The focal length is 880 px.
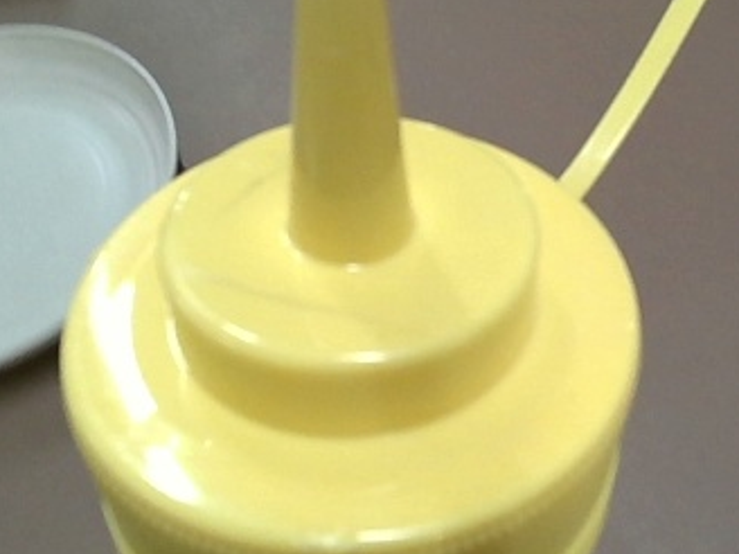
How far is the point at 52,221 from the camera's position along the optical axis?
40.7 cm

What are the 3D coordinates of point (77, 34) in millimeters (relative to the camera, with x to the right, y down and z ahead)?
(-144, -121, 443)

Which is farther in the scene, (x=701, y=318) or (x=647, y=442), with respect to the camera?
(x=701, y=318)

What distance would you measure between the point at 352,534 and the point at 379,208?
1.10 inches

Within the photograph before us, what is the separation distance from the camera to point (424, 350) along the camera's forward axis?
0.073 meters

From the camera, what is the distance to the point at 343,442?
3.04 inches

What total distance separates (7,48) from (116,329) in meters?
0.416

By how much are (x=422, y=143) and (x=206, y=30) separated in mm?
408

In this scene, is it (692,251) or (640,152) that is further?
(640,152)

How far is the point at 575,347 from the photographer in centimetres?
8.2

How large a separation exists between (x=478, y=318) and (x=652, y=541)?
265 mm

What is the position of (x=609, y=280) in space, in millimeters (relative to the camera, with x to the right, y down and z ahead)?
(25, 0, 87)

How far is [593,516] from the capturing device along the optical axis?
89 mm

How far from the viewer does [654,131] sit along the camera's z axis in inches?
15.92

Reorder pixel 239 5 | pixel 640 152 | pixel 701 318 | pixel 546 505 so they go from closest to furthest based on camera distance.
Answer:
pixel 546 505
pixel 701 318
pixel 640 152
pixel 239 5

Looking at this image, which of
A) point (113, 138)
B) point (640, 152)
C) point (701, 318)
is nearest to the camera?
point (701, 318)

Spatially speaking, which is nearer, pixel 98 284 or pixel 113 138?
pixel 98 284

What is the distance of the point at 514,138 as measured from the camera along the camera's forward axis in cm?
41.0

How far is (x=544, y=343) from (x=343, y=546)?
2.6 centimetres

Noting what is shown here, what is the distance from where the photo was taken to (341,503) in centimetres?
7.4

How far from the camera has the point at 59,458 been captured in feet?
1.152

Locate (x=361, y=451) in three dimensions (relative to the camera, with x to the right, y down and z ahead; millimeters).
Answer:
(-1, 15, 77)

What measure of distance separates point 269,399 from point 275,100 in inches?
14.90
